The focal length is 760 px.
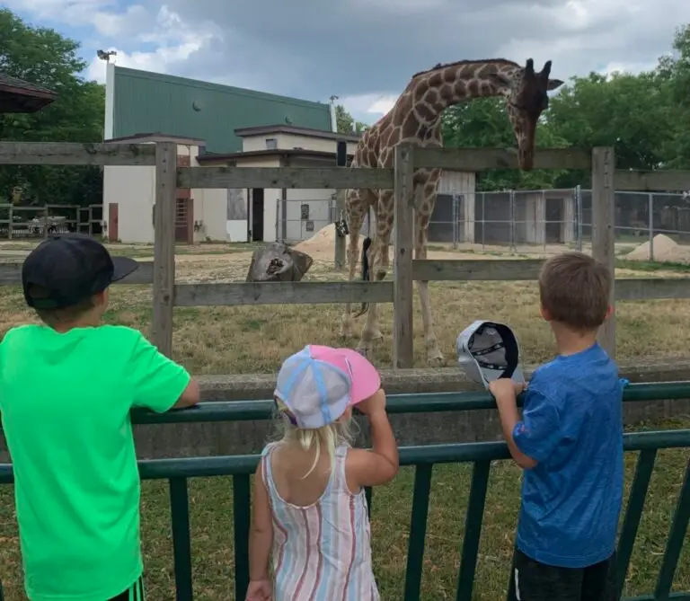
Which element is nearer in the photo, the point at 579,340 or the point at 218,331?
the point at 579,340

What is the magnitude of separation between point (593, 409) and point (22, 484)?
148cm

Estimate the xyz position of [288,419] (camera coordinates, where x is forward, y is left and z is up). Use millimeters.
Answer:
(1858, 137, -288)

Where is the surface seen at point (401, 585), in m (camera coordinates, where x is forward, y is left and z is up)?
(3.24, -0.24, -1.21)

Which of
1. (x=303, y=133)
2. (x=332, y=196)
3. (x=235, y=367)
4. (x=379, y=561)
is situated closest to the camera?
(x=379, y=561)

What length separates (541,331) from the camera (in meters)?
8.13

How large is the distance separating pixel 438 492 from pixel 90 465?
270 cm

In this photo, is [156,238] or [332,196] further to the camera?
[332,196]

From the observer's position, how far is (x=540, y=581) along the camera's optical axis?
211 centimetres

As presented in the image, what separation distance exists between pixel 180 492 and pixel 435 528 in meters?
2.00

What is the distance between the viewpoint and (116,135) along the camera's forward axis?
3488 cm

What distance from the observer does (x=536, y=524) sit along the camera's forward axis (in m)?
2.09

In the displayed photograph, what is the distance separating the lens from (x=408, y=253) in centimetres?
550

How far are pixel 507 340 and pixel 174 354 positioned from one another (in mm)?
5061

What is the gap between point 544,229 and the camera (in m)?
24.2

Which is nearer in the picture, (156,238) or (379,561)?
(379,561)

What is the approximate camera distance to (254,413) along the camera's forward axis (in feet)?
6.78

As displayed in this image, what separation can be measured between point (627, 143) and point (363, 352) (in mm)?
51406

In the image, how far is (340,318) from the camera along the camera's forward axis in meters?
9.12

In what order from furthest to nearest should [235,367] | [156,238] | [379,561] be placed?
[235,367] > [156,238] > [379,561]

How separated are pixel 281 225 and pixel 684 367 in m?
23.7

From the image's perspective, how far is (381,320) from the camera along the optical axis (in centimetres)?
913

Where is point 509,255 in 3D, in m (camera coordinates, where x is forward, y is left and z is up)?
(21.84, -4.71, 1.28)
